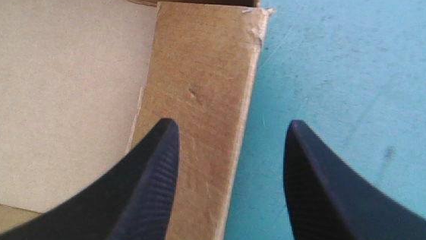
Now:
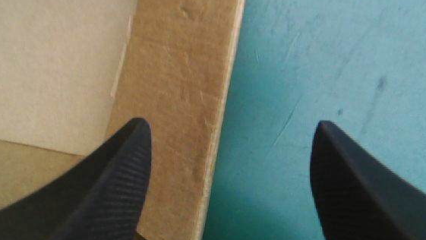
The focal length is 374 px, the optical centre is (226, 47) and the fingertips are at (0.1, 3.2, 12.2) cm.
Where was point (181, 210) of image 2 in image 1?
out of view
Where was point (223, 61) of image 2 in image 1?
[229, 155]
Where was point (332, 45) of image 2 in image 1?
[339, 113]
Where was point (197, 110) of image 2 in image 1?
[202, 202]
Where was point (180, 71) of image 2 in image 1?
[187, 155]
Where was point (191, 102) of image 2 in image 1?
[197, 191]
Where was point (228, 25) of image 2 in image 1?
[234, 117]
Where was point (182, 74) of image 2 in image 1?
[189, 160]
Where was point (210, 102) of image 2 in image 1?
[215, 196]
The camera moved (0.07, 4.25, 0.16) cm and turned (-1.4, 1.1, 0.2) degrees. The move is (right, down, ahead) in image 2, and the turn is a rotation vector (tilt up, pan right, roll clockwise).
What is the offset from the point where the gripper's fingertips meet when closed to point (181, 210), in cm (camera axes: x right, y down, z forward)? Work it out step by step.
Same point in image 1: out of view, so can't triangulate
Depth by eye: about 18.8 cm
Right of the camera = (x - centre x) * depth / focal length = (181 - 226) * 18.8 / 374 = -2.3 cm
Down from the camera = (y - centre y) * depth / focal length = (210 - 47) * 18.8 / 374 = 8.2 cm
From the fingertips = (right, down, depth) - fingertips = (-2.3, 8.2, 18.8) - (0.1, 3.2, 12.2) = (-2.4, 5.0, 6.6) cm
Would the fingertips close on that exact spot? no
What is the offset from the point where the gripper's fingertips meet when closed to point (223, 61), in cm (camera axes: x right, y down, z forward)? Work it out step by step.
Same point in image 1: (229, 155)
Lens distortion: small
With the camera's turn undone = (229, 155) rotated by (1.4, -1.1, -0.2) degrees = (222, 145)
Shift in y = 145 - 61 = 84 px
Pixels from centre = 145 - 47 = 98 px
Depth = (focal length * move down - pixels from centre * move ahead) / shift = (374 * 4.25 - 98 * 0.16) / 84 = (1589.5 - 15.68) / 84 = 1573.82 / 84 = 18.7 cm
Right of the camera = (x - centre x) * depth / focal length = (223 - 226) * 18.7 / 374 = -0.1 cm
Down from the camera = (y - centre y) * depth / focal length = (61 - 47) * 18.7 / 374 = 0.7 cm
From the fingertips = (right, down, depth) - fingertips = (-0.1, 0.7, 18.7) - (0.1, 3.2, 12.2) = (-0.2, -2.5, 6.5) cm
Would the fingertips close on that exact spot? no
